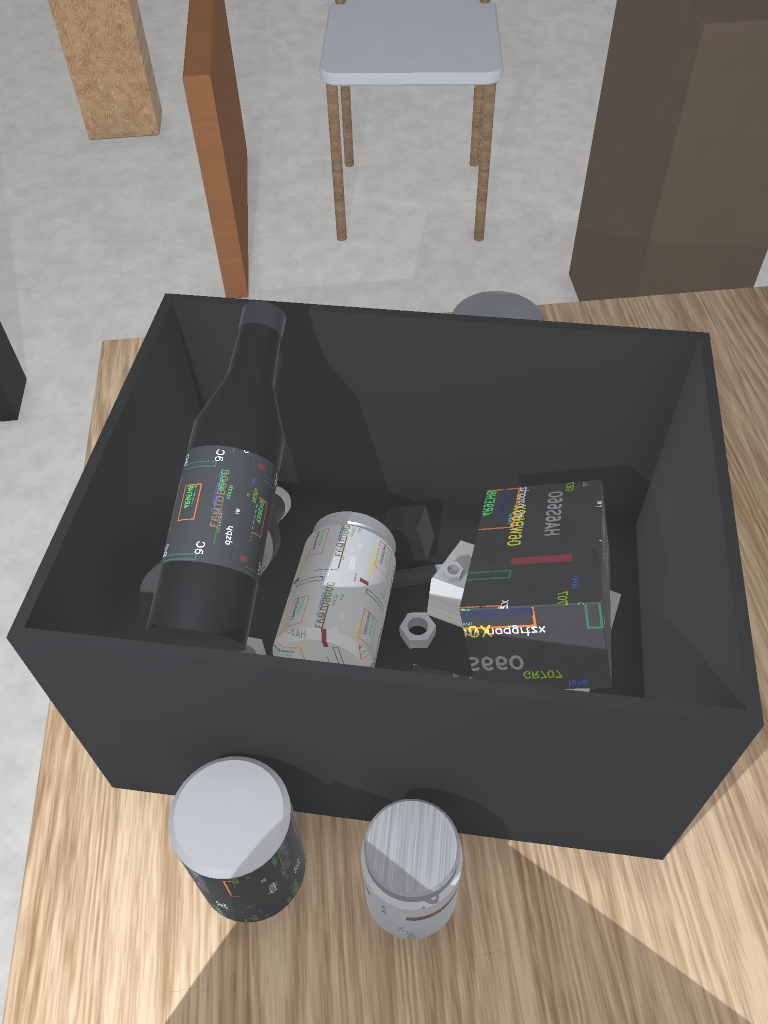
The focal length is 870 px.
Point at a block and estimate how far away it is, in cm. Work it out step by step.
Pixel: (410, 532)
Edge pixels: (406, 507), (411, 560)
Span in pixels = sqrt((411 - 406)**2 + (560 - 507)**2) = 53 px
Physical span ~ 4.6 cm
Depth = focal length * physical span / span in pixels = 870 * 4.6 / 53 = 75.5 cm
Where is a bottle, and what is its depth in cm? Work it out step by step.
Pixel: (225, 499)
Edge pixels: (183, 466), (276, 484)
Span in pixels = sqrt((276 - 183)**2 + (484 - 466)**2) = 95 px
Physical span ~ 5.9 cm
Depth = focal length * physical span / span in pixels = 870 * 5.9 / 95 = 54.0 cm
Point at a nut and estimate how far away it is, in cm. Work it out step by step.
Pixel: (417, 621)
Edge pixels: (400, 630), (435, 630)
Span in pixels = 435 - 400 = 35 px
Physical span ~ 2.8 cm
Depth = focal length * physical span / span in pixels = 870 * 2.8 / 35 = 69.6 cm
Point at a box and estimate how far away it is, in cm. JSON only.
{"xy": [540, 588], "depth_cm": 54.3}
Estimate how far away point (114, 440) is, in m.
0.576
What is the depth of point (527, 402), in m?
0.687
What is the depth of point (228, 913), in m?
0.572
